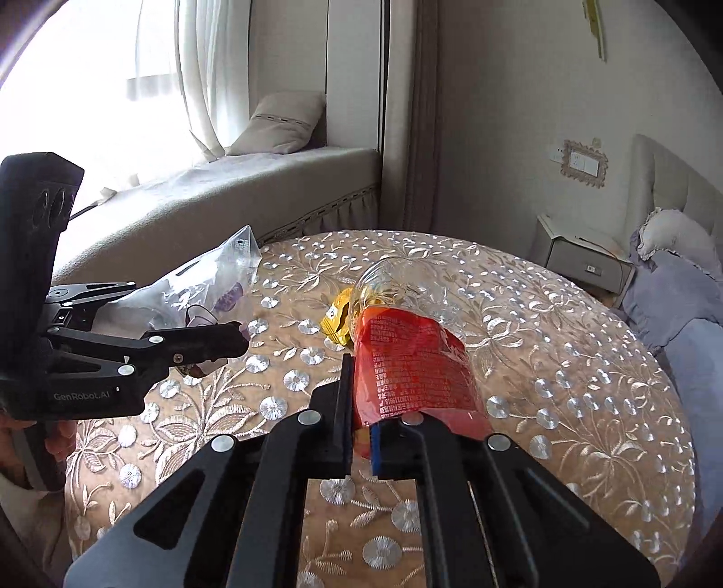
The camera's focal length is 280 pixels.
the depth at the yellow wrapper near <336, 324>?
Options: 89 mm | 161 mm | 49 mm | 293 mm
293 mm

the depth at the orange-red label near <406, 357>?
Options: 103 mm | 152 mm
103 mm

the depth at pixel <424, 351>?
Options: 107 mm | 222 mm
107 mm

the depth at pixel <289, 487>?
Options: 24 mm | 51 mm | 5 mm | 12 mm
51 mm

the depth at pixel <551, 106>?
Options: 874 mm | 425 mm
874 mm

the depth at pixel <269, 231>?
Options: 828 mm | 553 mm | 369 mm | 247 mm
553 mm

